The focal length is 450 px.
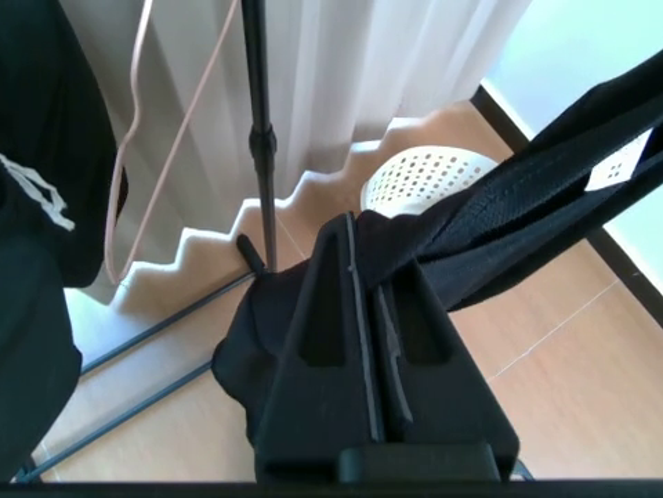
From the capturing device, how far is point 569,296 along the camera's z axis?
1445mm

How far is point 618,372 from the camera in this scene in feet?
4.49

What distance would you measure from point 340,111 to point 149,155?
19.47 inches

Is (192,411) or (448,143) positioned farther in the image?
(448,143)

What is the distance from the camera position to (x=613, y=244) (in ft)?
4.66

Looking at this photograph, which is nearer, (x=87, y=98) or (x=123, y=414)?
(x=87, y=98)

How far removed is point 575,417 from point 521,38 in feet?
3.69

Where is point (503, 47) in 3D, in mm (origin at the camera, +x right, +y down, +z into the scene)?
(533, -626, 1410)

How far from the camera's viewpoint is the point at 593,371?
1.36m

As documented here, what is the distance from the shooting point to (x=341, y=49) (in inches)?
38.35

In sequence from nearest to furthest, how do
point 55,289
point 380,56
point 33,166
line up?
point 33,166, point 55,289, point 380,56

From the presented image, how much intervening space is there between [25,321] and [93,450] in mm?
863

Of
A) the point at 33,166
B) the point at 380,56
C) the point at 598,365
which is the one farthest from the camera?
the point at 598,365

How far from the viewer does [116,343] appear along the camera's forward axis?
1.26 meters

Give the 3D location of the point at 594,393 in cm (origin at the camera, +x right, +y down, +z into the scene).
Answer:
(77.6, 42.7, 134.0)

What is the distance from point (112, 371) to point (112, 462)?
0.768ft

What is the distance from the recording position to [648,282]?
54.45 inches

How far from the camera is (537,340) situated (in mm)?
1386

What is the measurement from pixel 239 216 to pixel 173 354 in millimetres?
460

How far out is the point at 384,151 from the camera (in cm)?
156.7

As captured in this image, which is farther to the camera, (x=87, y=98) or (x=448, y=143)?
(x=448, y=143)

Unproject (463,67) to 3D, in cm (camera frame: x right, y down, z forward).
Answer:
(40.6, -56.4, 140.7)

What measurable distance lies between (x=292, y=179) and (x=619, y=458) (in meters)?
1.24
